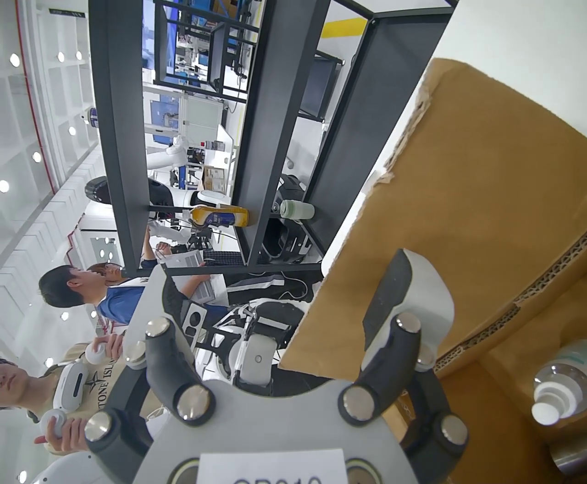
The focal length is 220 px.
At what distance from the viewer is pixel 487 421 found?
0.663ft

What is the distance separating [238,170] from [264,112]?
0.255 m

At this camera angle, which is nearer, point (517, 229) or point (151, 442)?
point (151, 442)

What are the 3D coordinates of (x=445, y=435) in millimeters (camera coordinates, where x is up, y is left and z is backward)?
(-57, -47, -61)

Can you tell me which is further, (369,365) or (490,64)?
(490,64)

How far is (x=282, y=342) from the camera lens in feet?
0.938

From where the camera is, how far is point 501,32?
23.5 centimetres

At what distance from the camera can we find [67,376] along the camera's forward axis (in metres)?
0.691

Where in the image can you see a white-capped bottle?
(554,393)

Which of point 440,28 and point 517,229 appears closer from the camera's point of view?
point 517,229

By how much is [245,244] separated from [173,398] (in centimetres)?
71.1

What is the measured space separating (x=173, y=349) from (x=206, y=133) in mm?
4290

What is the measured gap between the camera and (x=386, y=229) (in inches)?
4.11

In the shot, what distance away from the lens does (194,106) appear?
3426mm

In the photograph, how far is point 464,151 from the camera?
0.085 metres

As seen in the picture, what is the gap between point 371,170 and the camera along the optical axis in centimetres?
70.8

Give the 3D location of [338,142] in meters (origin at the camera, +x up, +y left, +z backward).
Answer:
(0.385, -0.199, -0.853)

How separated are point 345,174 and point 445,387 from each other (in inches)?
28.35
